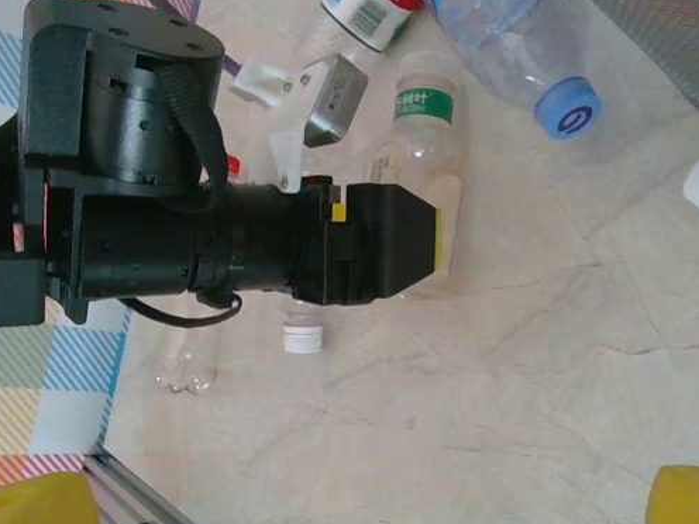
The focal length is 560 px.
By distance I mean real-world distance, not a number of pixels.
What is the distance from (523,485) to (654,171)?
18.6 cm

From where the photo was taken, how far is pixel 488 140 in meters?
0.376

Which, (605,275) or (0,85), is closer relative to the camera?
(605,275)

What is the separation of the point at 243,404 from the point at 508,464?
281 millimetres

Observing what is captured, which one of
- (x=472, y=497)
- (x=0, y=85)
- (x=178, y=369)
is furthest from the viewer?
(x=0, y=85)

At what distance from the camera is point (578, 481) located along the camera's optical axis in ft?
0.927

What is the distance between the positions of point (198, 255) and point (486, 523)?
22.4 cm

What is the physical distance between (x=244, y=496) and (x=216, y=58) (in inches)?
15.73

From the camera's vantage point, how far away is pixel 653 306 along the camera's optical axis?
276 millimetres

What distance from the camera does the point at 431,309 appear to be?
1.247 feet

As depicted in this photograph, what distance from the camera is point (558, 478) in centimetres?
29.0

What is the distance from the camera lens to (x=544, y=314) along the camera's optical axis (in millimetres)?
318

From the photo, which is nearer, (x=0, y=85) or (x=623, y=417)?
(x=623, y=417)

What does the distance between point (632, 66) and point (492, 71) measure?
3.04 inches

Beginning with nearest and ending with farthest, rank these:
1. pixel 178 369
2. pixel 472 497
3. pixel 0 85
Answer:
pixel 472 497 → pixel 178 369 → pixel 0 85

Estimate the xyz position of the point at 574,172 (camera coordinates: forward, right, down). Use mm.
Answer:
(325, 132, -53)

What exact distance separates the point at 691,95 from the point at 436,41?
0.753 feet

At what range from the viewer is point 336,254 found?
0.271 meters

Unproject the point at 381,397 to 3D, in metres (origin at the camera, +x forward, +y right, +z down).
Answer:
(0.395, 0.023, 0.098)

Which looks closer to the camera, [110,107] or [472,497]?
[110,107]

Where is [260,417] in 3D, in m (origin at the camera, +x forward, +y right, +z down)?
(0.495, -0.081, 0.141)

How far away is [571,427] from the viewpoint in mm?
291

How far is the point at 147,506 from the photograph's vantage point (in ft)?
1.964
